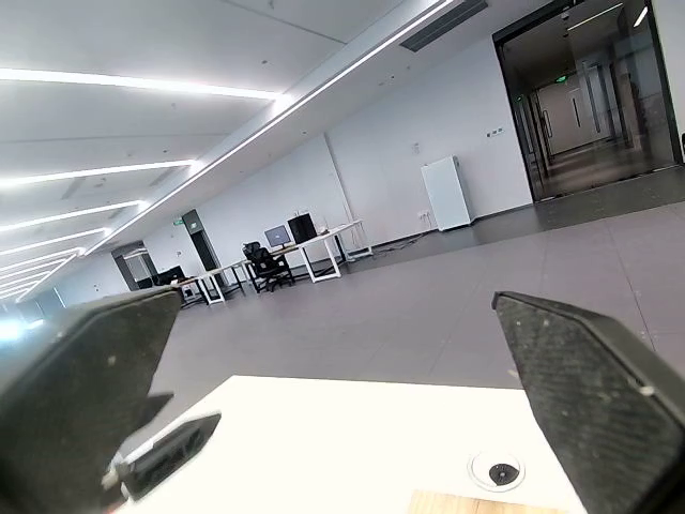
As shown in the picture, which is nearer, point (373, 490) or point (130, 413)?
point (130, 413)

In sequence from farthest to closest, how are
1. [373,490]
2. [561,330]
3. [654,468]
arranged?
1. [373,490]
2. [561,330]
3. [654,468]

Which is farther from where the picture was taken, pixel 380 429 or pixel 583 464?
pixel 380 429

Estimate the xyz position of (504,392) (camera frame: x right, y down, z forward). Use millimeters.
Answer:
(223, 160, 445)

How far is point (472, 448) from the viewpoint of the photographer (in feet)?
1.238

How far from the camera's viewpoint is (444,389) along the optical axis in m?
0.496

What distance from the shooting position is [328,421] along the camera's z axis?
0.526m

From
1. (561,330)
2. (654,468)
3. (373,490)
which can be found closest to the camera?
(654,468)

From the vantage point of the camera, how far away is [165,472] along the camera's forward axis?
237 mm

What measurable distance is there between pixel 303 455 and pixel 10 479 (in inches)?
18.96

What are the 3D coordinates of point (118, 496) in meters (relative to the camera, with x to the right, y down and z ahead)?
(-0.165, 0.163, 0.238)

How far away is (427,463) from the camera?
0.381m

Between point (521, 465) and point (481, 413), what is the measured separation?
3.54 inches

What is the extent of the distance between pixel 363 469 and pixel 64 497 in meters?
0.414

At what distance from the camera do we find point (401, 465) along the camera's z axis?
39.2cm

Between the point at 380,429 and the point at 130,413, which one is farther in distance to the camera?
the point at 380,429

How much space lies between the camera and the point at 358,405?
536 mm

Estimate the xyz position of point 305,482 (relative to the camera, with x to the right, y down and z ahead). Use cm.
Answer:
(-4.6, 26.6, 42.0)

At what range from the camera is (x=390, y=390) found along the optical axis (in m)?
0.544

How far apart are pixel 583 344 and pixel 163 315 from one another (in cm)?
9.4

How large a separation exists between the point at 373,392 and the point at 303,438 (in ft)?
0.444

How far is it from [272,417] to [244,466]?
11.0 centimetres

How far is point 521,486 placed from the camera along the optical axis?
31.5 centimetres
